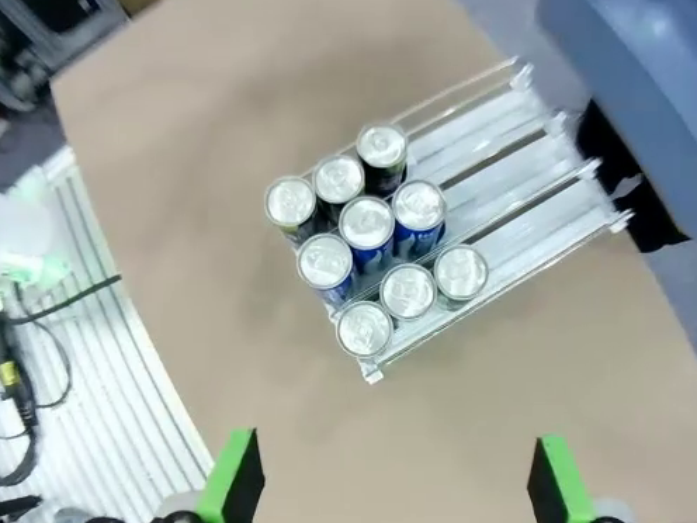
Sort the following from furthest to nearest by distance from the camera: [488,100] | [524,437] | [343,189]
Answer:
[488,100], [524,437], [343,189]

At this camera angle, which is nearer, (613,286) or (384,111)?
(613,286)

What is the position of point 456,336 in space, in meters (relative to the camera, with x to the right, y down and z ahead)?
(0.126, 0.088, 0.580)

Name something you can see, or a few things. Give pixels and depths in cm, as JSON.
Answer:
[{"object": "dispenser", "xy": [529, 187], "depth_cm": 60.2}]

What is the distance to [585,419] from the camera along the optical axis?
0.54m

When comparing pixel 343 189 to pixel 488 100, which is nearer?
pixel 343 189

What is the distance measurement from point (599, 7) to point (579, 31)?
39 mm

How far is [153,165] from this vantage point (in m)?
0.66

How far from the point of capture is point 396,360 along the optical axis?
583 millimetres

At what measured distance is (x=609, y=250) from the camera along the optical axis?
1.900 ft

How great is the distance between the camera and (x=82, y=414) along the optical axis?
2.437 ft

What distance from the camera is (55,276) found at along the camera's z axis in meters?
0.79

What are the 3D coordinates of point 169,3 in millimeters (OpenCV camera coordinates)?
(-294, -421, 717)

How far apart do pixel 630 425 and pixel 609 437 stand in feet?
0.11

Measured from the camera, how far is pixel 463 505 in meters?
0.54

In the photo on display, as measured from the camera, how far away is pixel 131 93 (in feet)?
2.27

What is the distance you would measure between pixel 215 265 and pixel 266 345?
121 millimetres

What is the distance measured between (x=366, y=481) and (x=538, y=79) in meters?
1.50
